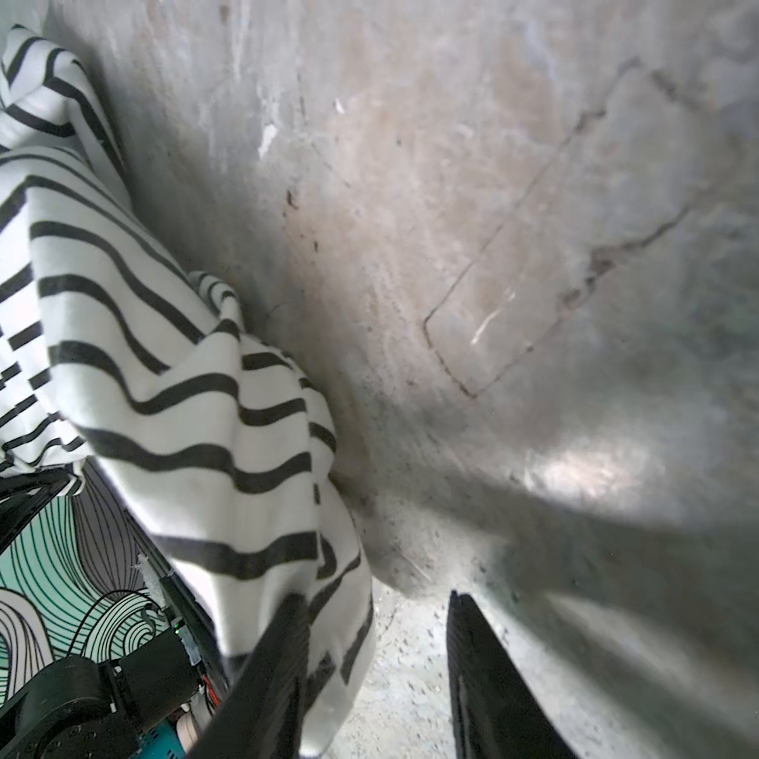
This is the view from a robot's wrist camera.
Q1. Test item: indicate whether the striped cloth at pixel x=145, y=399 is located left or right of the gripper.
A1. Left

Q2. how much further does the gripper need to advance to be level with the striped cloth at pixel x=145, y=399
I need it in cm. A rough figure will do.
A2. Roughly 3 cm

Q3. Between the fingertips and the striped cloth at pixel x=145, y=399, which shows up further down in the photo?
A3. The fingertips

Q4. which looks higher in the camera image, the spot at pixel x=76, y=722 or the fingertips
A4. The fingertips

